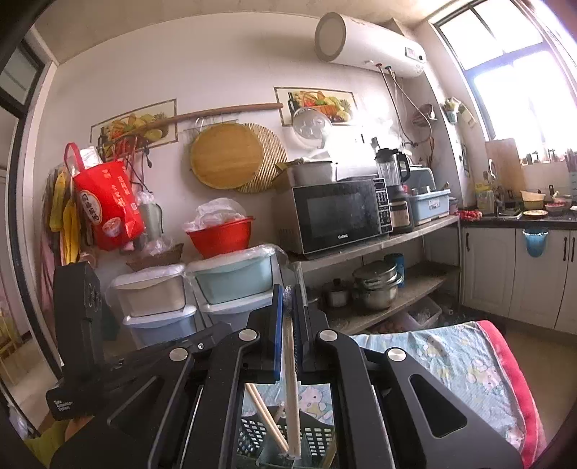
Relative to the camera, the spot at pixel <300, 228> sits at a depth of 81.9 cm.
The distance between the camera and the spot at pixel <211, 318> comes out to 78.6 cm.
As far as I can tell, the spot at pixel <313, 264> is 81.1 cm from the camera.
Seen from the camera, the spot at pixel <390, 217> lies at a depth of 95.5 cm.
Of the spot at pixel <354, 197> and the spot at pixel <230, 140>, the one nearer the lens is the spot at pixel <354, 197>.
Seen from the camera, the spot at pixel <210, 79> lies at a depth of 101.2 cm.
distance from the spot at pixel <211, 318> to the spot at pixel <210, 79> is roughly 128.2 cm
As the crow flies, the spot at pixel <313, 264> to the spot at pixel <390, 217> is 45.3 cm.
